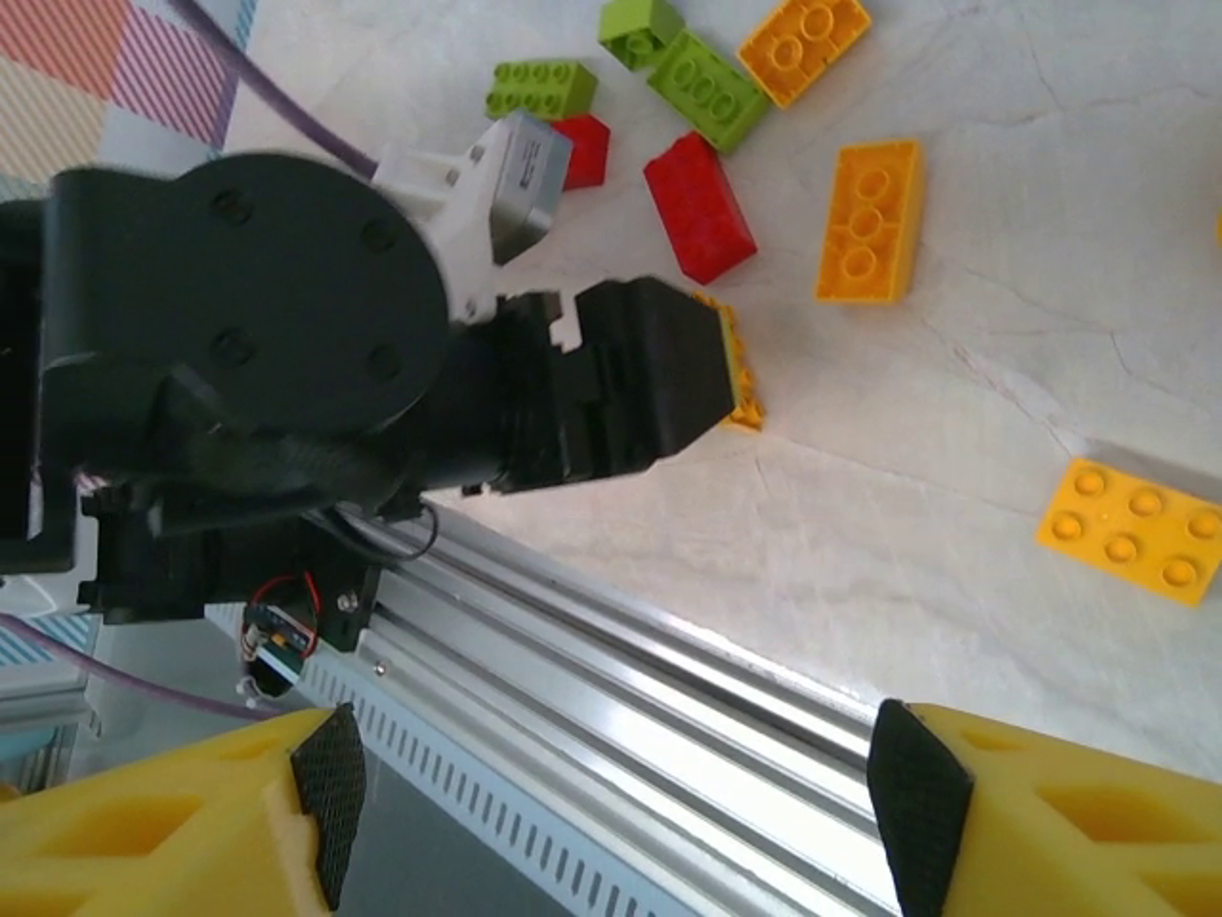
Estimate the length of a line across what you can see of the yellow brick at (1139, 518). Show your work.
Actual size ≈ 3.0 cm
Edge pixels: (1117, 574), (1154, 484)
Apparent size = √((1154 − 1117)² + (574 − 484)²) = 97 px
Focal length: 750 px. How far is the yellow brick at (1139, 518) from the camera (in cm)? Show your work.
Depth = focal length × actual size ÷ apparent size = 750 × 3.0 ÷ 97 = 23.2 cm
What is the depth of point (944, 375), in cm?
29.2
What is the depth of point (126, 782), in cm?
7.0
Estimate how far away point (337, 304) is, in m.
0.14
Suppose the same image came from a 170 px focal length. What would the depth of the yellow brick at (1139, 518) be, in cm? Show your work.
Depth = focal length × actual size ÷ apparent size = 170 × 3.0 ÷ 97 = 5.3 cm
